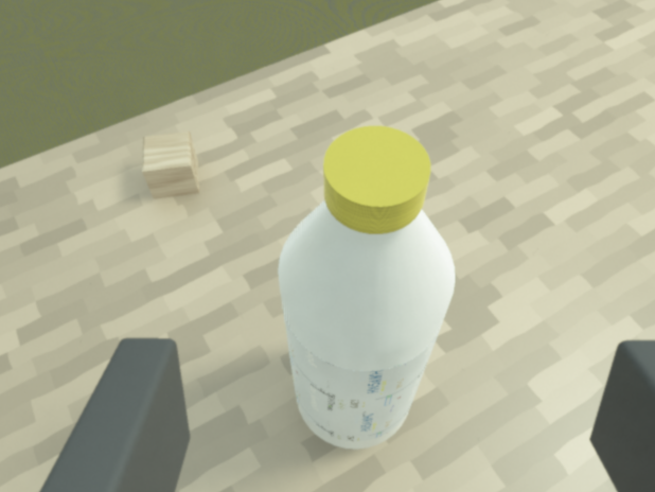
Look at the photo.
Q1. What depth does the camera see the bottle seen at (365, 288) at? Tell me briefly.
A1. About 175 millimetres from the camera.

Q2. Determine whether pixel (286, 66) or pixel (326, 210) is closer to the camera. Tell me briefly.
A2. Pixel (326, 210).

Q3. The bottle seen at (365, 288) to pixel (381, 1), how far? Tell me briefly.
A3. Approximately 1633 millimetres.

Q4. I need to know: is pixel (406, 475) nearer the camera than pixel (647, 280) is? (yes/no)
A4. yes

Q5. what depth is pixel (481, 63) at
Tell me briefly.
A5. Around 463 millimetres.

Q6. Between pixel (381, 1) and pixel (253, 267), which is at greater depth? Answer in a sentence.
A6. Pixel (381, 1) is the farther one.

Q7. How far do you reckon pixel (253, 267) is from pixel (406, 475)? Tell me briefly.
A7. Around 151 millimetres.

